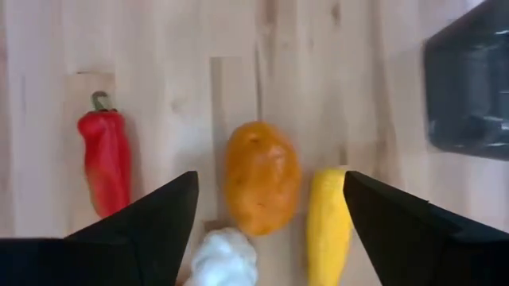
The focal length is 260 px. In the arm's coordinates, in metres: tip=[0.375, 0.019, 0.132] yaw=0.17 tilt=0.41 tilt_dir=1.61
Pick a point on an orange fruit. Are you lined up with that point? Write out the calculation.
Orange fruit: pixel (262, 187)
Where the gripper would land: (261, 171)
Error right in the image ≈ 0.001 m
Error up in the image ≈ -0.011 m
Image right, in the arm's axes = (cos(yaw), sin(yaw)) = (cos(0.17), sin(0.17)) = (0.986, 0.169)
Image up, in the arm's axes = (-sin(yaw), cos(yaw)) = (-0.169, 0.986)
Move = error right × image right + error up × image up = 0.001 × (0.986, 0.169) + (-0.011) × (-0.169, 0.986) = (0.003, -0.011) m
Target = tip + move = (0.375, 0.019) + (0.003, -0.011) = (0.378, 0.008) m
Distance to move = √(0.003² + (-0.011)²) = 0.011 m
Lined up (within 0.02 m)? 0.011 < 0.02, so yes
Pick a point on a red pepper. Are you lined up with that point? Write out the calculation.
Red pepper: pixel (106, 160)
Where the gripper would land: (261, 171)
Error right in the image ≈ -0.121 m
Error up in the image ≈ 0.008 m
Image right, in the arm's axes = (cos(yaw), sin(yaw)) = (cos(0.17), sin(0.17)) = (0.986, 0.169)
Image up, in the arm's axes = (-sin(yaw), cos(yaw)) = (-0.169, 0.986)
Move = error right × image right + error up × image up = -0.121 × (0.986, 0.169) + 0.008 × (-0.169, 0.986) = (-0.121, -0.013) m
Target = tip + move = (0.375, 0.019) + (-0.121, -0.013) = (0.254, 0.006) m
Distance to move = √((-0.121)² + (-0.013)²) = 0.122 m
Lined up (within 0.02 m)? 0.122 ≥ 0.02, so no
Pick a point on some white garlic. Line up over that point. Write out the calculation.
White garlic: pixel (223, 254)
Where the gripper would land: (261, 171)
Error right in the image ≈ -0.029 m
Error up in the image ≈ -0.066 m
Image right, in the arm's axes = (cos(yaw), sin(yaw)) = (cos(0.17), sin(0.17)) = (0.986, 0.169)
Image up, in the arm's axes = (-sin(yaw), cos(yaw)) = (-0.169, 0.986)
Move = error right × image right + error up × image up = -0.029 × (0.986, 0.169) + (-0.066) × (-0.169, 0.986) = (-0.017, -0.070) m
Target = tip + move = (0.375, 0.019) + (-0.017, -0.070) = (0.358, -0.051) m
Distance to move = √((-0.017)² + (-0.070)²) = 0.072 m
Lined up to begin with (within 0.02 m)? 0.072 ≥ 0.02, so no
